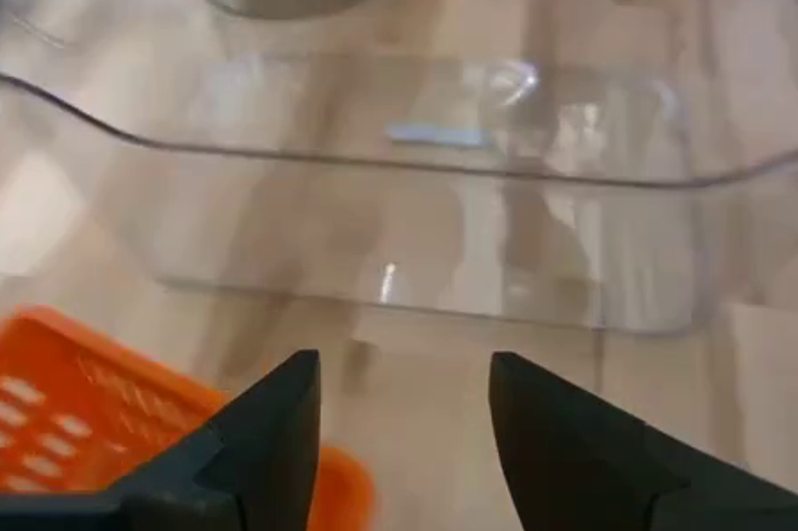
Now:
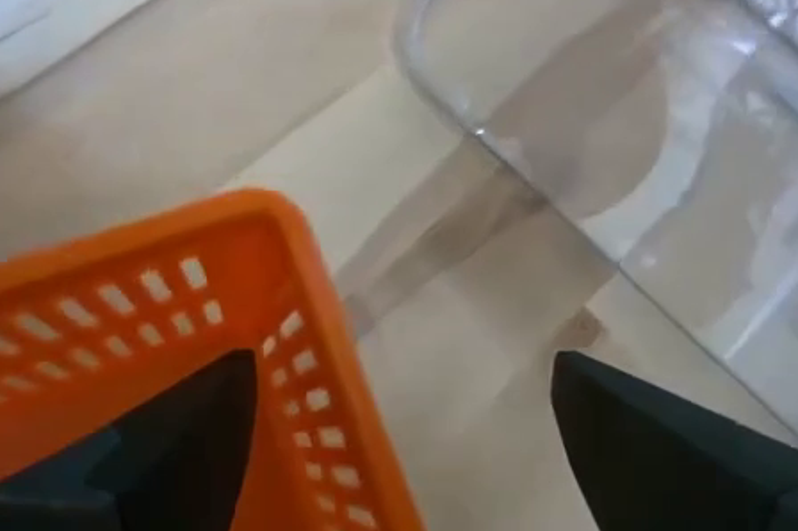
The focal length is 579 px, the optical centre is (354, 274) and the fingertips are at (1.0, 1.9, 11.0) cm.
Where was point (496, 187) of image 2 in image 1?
[252, 308]
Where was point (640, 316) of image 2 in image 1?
[402, 323]
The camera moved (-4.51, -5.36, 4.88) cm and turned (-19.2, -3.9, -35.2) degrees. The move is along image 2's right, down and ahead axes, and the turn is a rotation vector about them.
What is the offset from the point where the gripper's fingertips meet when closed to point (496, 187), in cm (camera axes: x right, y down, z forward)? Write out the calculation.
Match in image 1: (252, 308)
Lens distortion: small
With the camera's turn undone = (252, 308) rotated by (19.2, 3.9, 35.2) degrees = (345, 65)
Parallax in x = 345 - 496 = -151 px
Pixels from centre = 345 - 354 = -9 px
Depth = (focal length * move right - pixels from centre * move ahead) / parallax = (579 * (-4.51) - (-9) * 4.88) / (-151) = (-2611.29 - (-43.92)) / (-151) = -2567.37 / (-151) = 17.0 cm
Right of the camera = (x - centre x) * depth / focal length = (496 - 354) * 17.0 / 579 = 4.2 cm
Down from the camera = (y - centre y) * depth / focal length = (187 - 274) * 17.0 / 579 = -2.6 cm
Offset = (right, down, depth) - fingertips = (4.2, -2.6, 17.0) - (1.0, 1.9, 11.0) = (3.2, -4.5, 6.0) cm
Is that point where the fingertips would close? no
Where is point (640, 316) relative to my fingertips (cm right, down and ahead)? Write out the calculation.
Match in image 1: (402, 323)
Lens distortion: small
With the camera's turn undone = (402, 323) rotated by (19.2, 3.9, 35.2) degrees = (462, 170)
Parallax in x = 462 - 640 = -178 px
Pixels from centre = 462 - 354 = 108 px
Depth = (focal length * move right - pixels from centre * move ahead) / parallax = (579 * (-4.51) - 108 * 4.88) / (-178) = (-2611.29 - 527.04) / (-178) = -3138.33 / (-178) = 17.6 cm
Right of the camera = (x - centre x) * depth / focal length = (640 - 354) * 17.6 / 579 = 8.7 cm
Down from the camera = (y - centre y) * depth / focal length = (316 - 274) * 17.6 / 579 = 1.3 cm
Offset = (right, down, depth) - fingertips = (8.7, 1.3, 17.6) - (1.0, 1.9, 11.0) = (7.7, -0.6, 6.6) cm
Is that point where the fingertips would close? no
